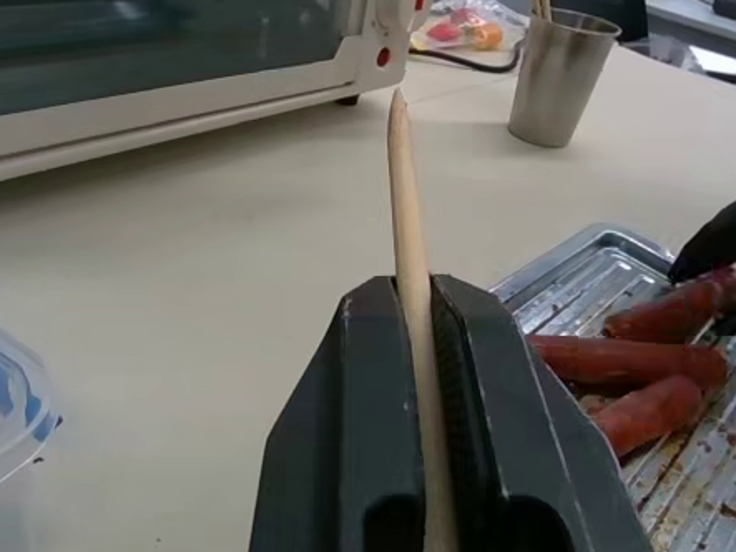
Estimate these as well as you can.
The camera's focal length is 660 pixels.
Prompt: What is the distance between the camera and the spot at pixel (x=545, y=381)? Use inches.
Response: Around 2.9 inches

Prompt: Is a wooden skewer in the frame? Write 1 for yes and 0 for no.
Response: 1

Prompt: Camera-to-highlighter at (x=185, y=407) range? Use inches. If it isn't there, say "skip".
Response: skip

